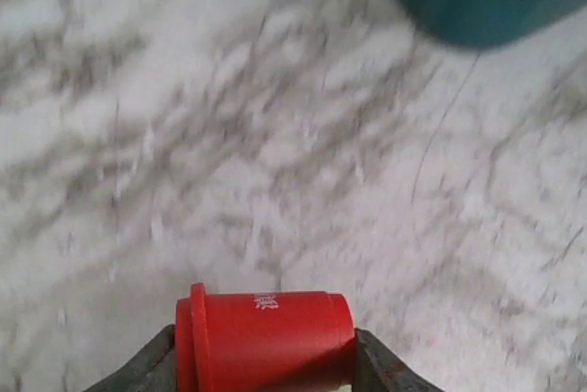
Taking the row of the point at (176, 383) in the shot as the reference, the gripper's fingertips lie above it.
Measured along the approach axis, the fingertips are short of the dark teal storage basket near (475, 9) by 9 in.
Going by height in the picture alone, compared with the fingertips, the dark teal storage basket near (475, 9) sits higher.
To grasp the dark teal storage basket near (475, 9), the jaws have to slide right.
